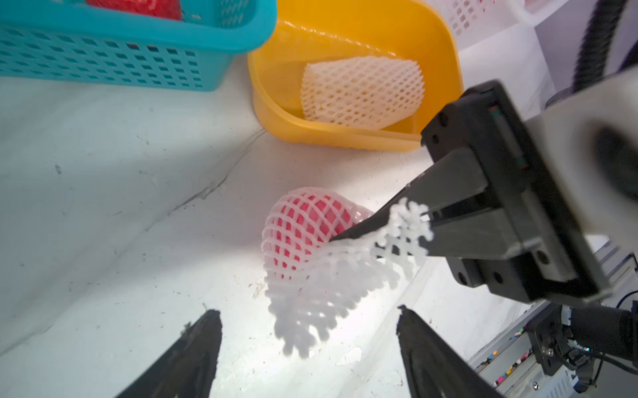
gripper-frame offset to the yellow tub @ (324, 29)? Right: 14 millimetres, then up: 135 millimetres, then forward: 269 millimetres
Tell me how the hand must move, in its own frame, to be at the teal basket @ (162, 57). Left: 103 millimetres, then up: 99 millimetres, then forward: 114 millimetres
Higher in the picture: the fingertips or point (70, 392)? The fingertips
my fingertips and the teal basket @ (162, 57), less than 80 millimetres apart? No
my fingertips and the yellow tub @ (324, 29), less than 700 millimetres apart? Yes
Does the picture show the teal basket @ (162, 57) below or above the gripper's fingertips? Above
